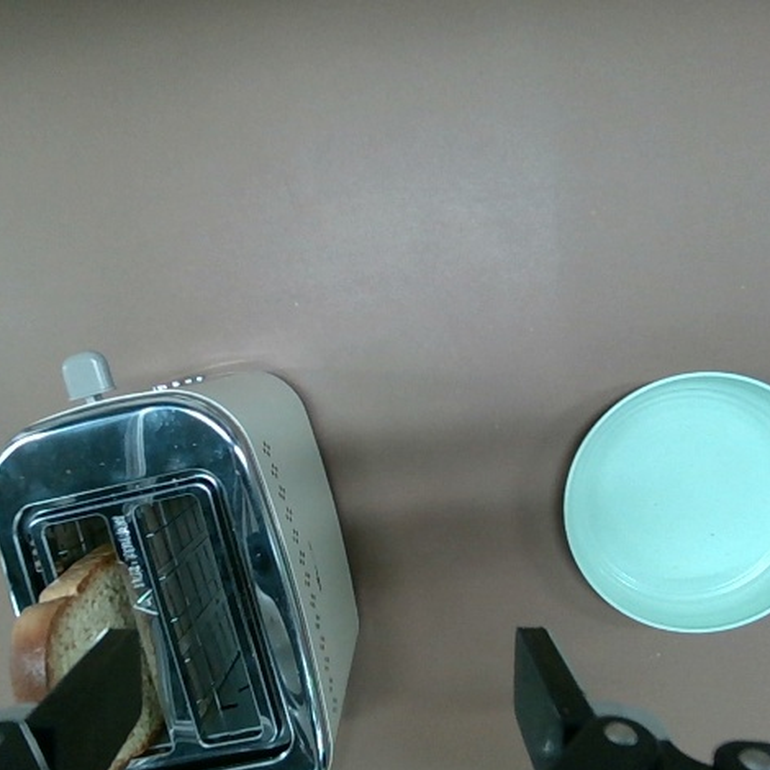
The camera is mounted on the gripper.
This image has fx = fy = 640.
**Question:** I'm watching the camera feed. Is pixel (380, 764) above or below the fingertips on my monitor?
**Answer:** below

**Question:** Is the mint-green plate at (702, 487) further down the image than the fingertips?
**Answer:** no

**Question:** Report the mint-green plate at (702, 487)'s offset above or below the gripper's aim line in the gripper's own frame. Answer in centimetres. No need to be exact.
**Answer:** down by 3 centimetres

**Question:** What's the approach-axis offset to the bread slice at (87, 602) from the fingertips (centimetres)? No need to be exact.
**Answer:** about 16 centimetres

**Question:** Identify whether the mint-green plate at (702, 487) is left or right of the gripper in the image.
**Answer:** right

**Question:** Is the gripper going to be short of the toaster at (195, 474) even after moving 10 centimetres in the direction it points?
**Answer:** yes

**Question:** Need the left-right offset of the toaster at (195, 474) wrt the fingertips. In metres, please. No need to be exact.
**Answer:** left by 0.08 metres

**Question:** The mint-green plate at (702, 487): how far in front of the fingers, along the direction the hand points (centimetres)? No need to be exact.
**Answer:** about 32 centimetres

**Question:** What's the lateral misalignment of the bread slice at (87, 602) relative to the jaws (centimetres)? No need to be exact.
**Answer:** left by 14 centimetres

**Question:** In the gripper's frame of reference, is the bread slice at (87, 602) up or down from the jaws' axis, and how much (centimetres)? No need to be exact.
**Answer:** down by 6 centimetres

